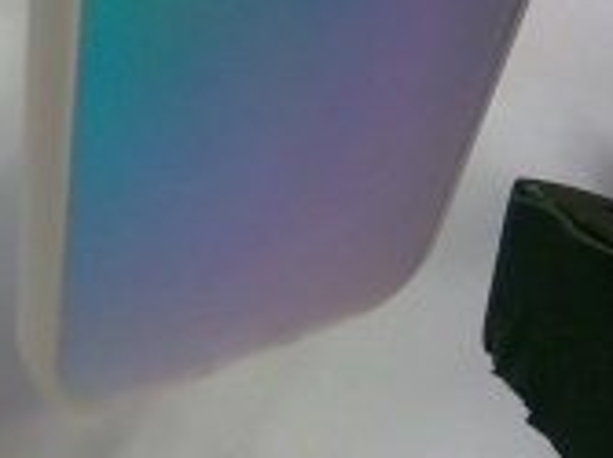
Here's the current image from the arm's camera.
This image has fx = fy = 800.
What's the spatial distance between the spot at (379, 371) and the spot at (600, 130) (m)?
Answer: ~0.173 m
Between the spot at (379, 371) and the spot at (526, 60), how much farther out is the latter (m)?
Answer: ~0.131 m
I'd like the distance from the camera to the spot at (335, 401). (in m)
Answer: ~0.244 m
